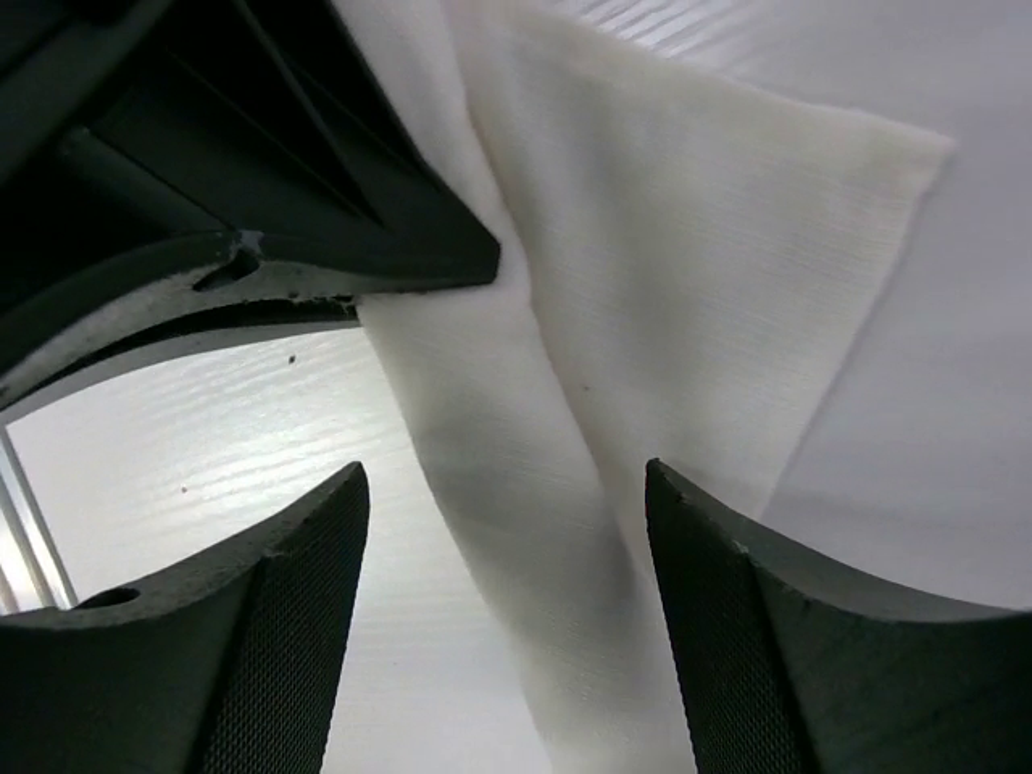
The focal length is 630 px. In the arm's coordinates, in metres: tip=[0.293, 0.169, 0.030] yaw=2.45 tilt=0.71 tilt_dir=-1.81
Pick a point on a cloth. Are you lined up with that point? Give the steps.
Cloth: pixel (700, 226)
Spot straight below the gripper: (527, 454)
Offset right in the picture ≈ 0.039 m
Offset up in the picture ≈ 0.057 m
Picture right, in the arm's axes = (cos(yaw), sin(yaw)) = (cos(2.45), sin(2.45)) = (-0.770, 0.638)
Picture up, in the arm's axes = (-sin(yaw), cos(yaw)) = (-0.638, -0.770)
Move = offset right × picture right + offset up × picture up = 0.039 × (-0.770, 0.638) + 0.057 × (-0.638, -0.770) = (-0.066, -0.019) m
Goal = tip + move = (0.293, 0.169) + (-0.066, -0.019) = (0.227, 0.150) m
Length of the move = √((-0.066)² + (-0.019)²) = 0.069 m
Lined up (within 0.02 m)? 0.069 ≥ 0.02, so no
